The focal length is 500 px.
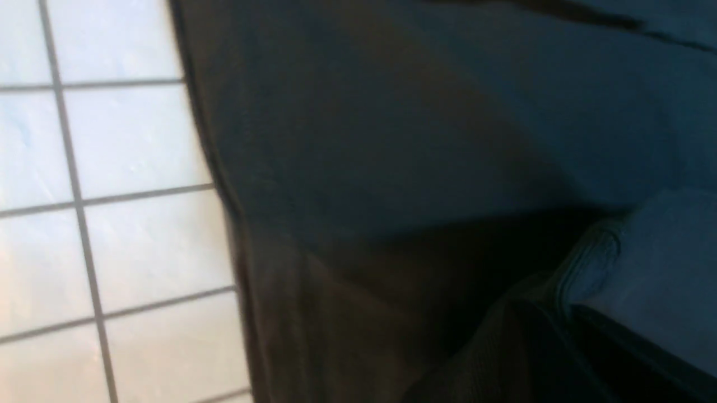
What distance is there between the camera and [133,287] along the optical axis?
0.576 feet

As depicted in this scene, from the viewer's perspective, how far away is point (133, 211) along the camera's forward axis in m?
0.175

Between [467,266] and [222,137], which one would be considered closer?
[222,137]

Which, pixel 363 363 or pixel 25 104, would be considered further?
pixel 363 363

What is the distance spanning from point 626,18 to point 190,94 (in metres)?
0.234

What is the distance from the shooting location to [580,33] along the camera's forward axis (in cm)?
26.8

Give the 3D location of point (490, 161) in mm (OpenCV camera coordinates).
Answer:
(61, -22, 239)

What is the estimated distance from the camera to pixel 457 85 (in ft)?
0.753

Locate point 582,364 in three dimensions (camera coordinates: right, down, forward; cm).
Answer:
(3.9, 2.7, 8.9)

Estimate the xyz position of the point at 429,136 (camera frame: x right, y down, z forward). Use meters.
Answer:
(0.031, -0.032, 0.227)

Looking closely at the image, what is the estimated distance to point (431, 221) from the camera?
22.8 cm

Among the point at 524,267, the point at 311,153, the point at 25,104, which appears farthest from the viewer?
the point at 524,267

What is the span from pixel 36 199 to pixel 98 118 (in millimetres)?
33

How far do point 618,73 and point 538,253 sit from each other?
0.113m

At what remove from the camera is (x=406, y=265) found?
0.224m

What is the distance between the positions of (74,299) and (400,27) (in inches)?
6.42

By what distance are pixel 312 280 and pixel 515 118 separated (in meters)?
0.122

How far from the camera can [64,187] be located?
0.547 feet

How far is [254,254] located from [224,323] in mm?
28

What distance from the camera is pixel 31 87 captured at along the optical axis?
163mm

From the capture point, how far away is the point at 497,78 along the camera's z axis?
9.63 inches

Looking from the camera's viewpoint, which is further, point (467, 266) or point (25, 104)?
point (467, 266)

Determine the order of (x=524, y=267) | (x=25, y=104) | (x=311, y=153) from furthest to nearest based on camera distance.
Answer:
(x=524, y=267) → (x=311, y=153) → (x=25, y=104)
